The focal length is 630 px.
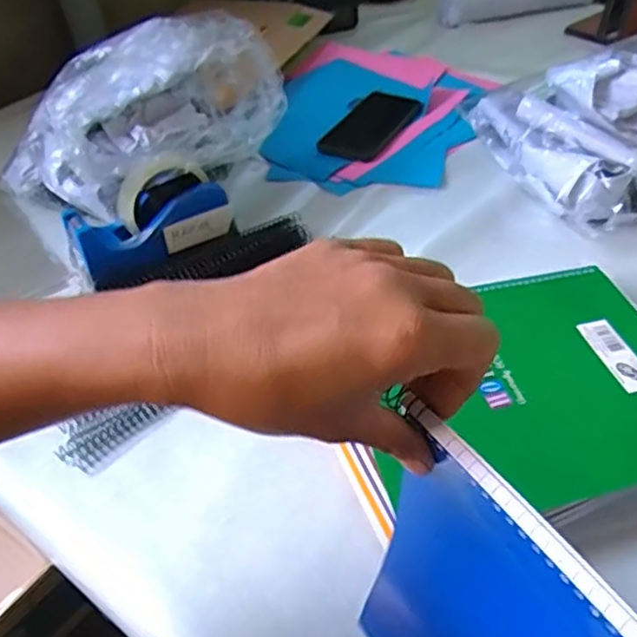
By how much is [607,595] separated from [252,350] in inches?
5.38

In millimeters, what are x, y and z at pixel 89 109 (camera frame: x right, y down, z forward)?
(-213, -194, 587)

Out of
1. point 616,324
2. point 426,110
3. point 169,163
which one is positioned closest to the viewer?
point 616,324

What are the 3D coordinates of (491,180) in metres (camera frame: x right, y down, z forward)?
(0.204, -0.163, 0.728)

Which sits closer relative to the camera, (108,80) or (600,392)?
(600,392)

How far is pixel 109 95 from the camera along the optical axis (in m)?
0.599

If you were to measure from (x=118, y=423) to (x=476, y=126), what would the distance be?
54.1 cm

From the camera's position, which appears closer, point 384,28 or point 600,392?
point 600,392

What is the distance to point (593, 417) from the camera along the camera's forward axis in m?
0.437

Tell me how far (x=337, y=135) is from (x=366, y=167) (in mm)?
71

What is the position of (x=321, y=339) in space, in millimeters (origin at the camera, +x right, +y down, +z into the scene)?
(1, 7, 210)

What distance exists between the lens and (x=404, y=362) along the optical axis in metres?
0.215

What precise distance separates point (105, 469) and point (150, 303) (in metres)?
0.308

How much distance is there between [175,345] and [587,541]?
33.9 centimetres

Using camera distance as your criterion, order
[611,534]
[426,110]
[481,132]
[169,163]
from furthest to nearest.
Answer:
[426,110] → [481,132] → [169,163] → [611,534]

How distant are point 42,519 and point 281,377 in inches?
13.48

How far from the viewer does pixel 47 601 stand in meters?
0.745

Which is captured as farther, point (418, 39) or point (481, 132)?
point (418, 39)

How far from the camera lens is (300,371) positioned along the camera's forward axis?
20.8 centimetres

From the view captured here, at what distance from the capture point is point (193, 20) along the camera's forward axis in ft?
1.946

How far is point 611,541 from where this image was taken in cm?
41.8

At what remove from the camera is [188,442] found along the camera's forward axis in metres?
0.493

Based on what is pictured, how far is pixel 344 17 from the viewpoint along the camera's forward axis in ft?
3.624
